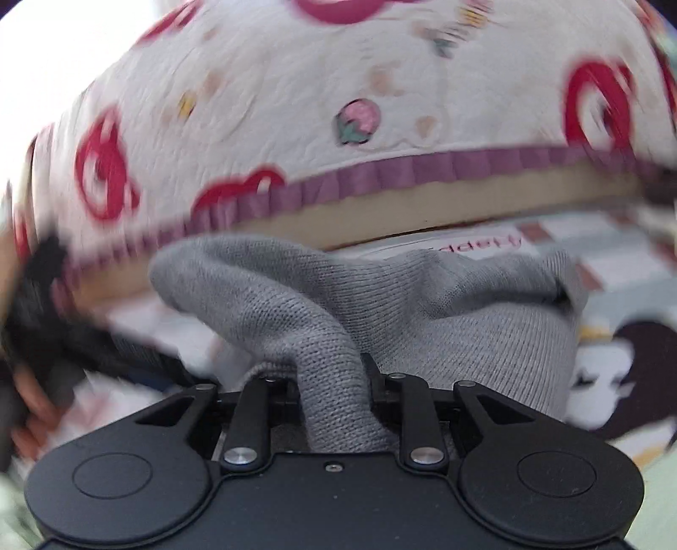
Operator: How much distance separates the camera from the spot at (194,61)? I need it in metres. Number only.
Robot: 0.391
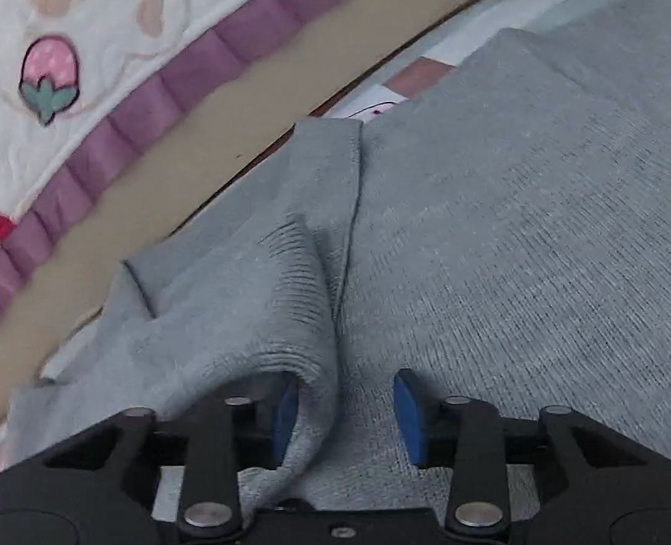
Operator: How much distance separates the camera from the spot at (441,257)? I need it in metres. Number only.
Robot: 0.194
